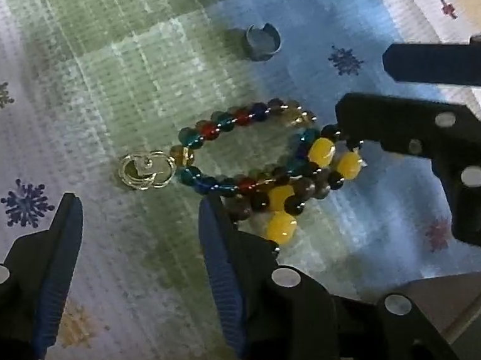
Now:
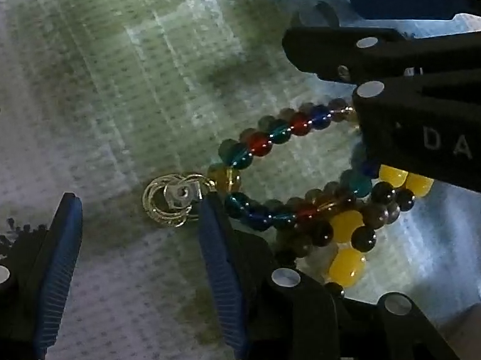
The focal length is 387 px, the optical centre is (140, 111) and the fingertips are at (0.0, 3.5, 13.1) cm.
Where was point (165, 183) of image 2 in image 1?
[136, 157]
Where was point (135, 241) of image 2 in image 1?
[111, 200]
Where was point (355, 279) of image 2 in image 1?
[289, 240]
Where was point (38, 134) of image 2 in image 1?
[41, 119]
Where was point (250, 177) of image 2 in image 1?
[202, 156]
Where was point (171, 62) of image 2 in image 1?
[144, 69]
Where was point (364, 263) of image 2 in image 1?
[296, 226]
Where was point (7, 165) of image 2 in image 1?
[16, 139]
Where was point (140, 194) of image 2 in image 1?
[116, 165]
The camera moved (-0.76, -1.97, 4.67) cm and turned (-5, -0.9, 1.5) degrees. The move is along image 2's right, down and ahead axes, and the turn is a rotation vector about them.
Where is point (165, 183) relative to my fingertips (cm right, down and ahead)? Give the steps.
Same point in image 1: (136, 157)
Lens distortion: small
Corrected for the turn = (136, 157) rotated by (5, 0.9, -1.5) degrees = (143, 123)
Parallax in y = 123 − 183 = -60 px
Pixels from centre = 123 − 111 = 12 px
Depth = (focal length × move down − pixels from centre × move ahead) ÷ parallax = (387 × (-1.97) − 12 × 4.67) ÷ (-60) = (-762.39 − 56.04) ÷ (-60) = -818.43 ÷ (-60) = 13.6 cm
Right of the camera = (x − centre x) × depth ÷ focal length = (165 − 140) × 13.6 ÷ 387 = 0.9 cm
Down from the camera = (y − centre y) × depth ÷ focal length = (183 − 111) × 13.6 ÷ 387 = 2.5 cm
From the fingertips = (right, down, depth) − fingertips = (0.9, 2.5, 13.6) − (0.0, 3.5, 13.1) = (0.9, -1.0, 0.5) cm
Between the fingers? maybe
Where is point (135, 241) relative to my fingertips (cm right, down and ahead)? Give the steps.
Same point in image 1: (111, 200)
Lens distortion: small
Corrected for the turn = (111, 200) rotated by (5, 0.9, -1.5) degrees = (119, 166)
Parallax in y = 166 − 241 = -75 px
Pixels from centre = 166 − 111 = 55 px
Depth = (focal length × move down − pixels from centre × move ahead) ÷ parallax = (387 × (-1.97) − 55 × 4.67) ÷ (-75) = (-762.39 − 256.85) ÷ (-75) = -1019.24 ÷ (-75) = 13.6 cm
Right of the camera ≈ -0.2 cm
Down from the camera ≈ 4.8 cm
From the fingertips = (right, down, depth) − fingertips = (-0.2, 4.8, 13.6) − (0.0, 3.5, 13.1) = (-0.2, 1.3, 0.5) cm
Between the fingers? maybe
